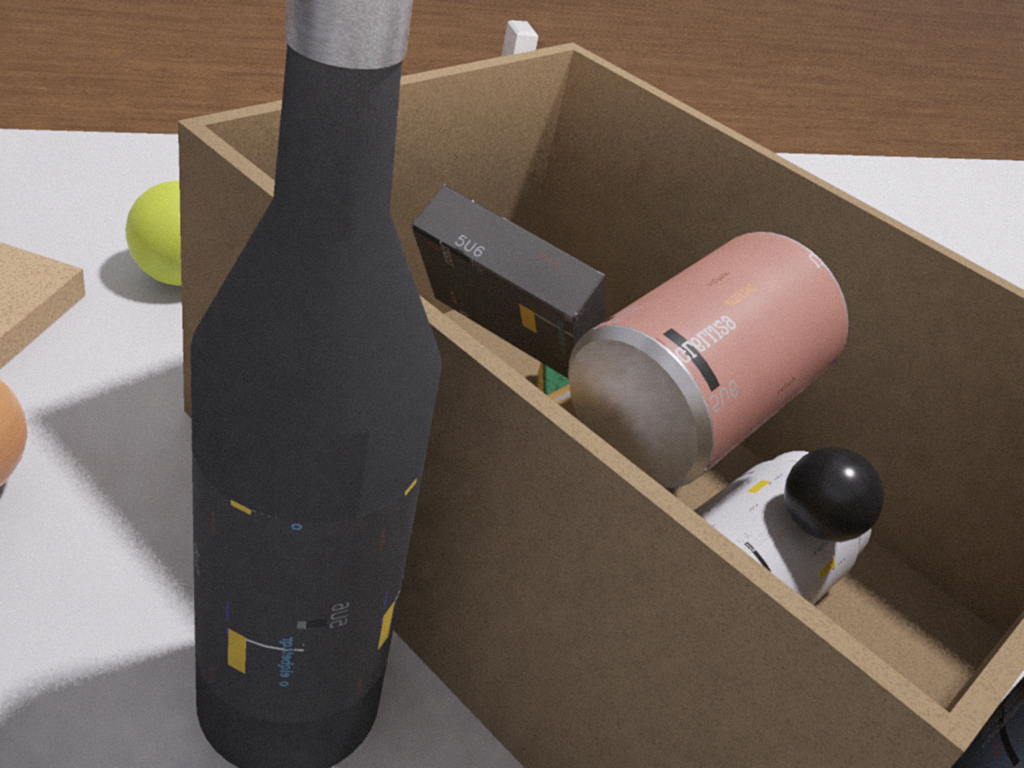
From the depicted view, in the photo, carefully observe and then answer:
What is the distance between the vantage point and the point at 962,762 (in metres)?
0.380

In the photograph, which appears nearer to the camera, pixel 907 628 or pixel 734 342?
pixel 734 342

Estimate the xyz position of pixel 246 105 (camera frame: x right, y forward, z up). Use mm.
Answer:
(-576, 2189, 604)

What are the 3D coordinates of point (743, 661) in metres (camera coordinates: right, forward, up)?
(0.071, 0.308, -0.084)

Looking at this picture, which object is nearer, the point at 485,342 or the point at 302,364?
the point at 302,364

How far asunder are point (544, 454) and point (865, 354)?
258 mm

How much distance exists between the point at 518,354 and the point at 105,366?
0.242 meters

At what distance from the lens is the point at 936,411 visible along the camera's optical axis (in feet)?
1.674

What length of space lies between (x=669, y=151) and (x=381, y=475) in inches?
13.20

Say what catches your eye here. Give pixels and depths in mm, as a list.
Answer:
- ball (834, 494): 432 mm
- box (508, 278): 443 mm

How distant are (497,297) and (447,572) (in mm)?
131

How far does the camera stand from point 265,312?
27.5cm

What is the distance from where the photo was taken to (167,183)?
23.63 inches

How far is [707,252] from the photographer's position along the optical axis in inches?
22.68

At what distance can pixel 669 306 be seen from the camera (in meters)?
0.403

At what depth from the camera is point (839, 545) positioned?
476 millimetres

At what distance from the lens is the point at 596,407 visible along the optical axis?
0.422 metres

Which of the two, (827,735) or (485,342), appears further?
(485,342)
